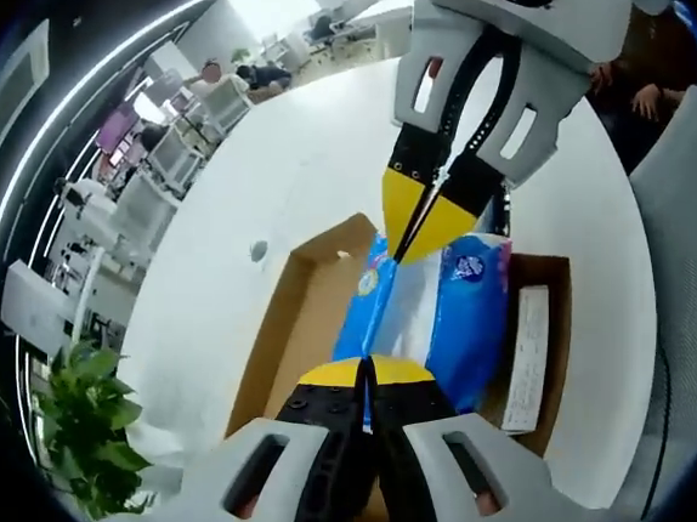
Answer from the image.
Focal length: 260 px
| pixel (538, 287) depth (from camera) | 16.6 centimeters |
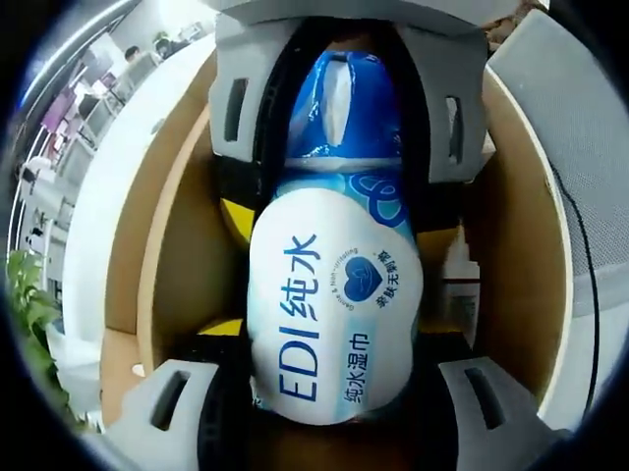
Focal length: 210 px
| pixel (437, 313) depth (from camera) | 9.3 centimeters |
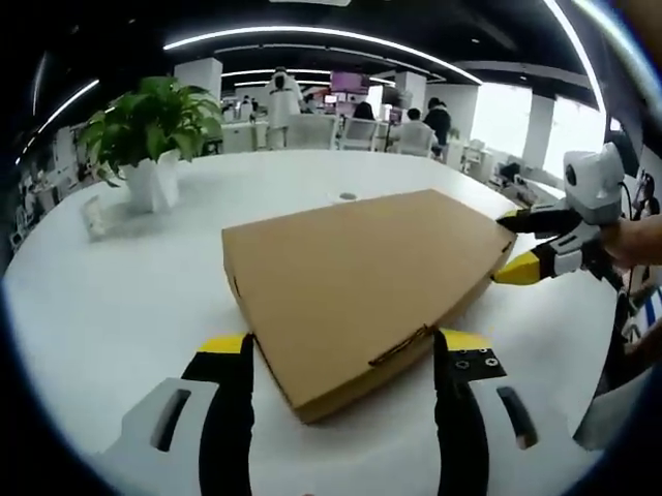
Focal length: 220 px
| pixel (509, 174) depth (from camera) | 330.9 centimeters |
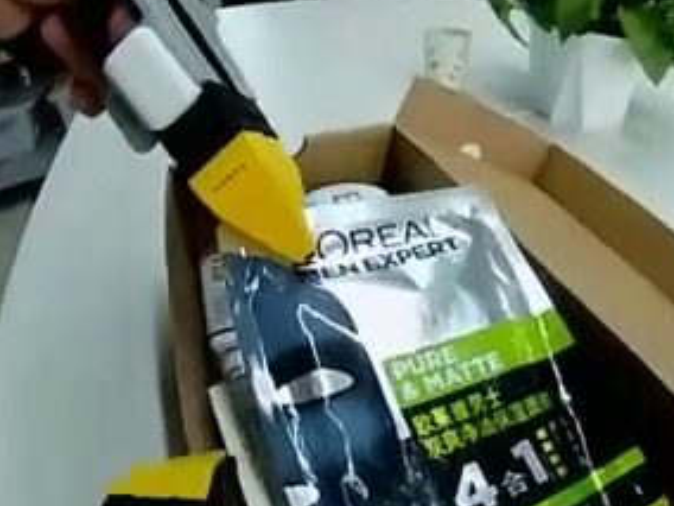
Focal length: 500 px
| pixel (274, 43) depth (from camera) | 91.9 centimeters |
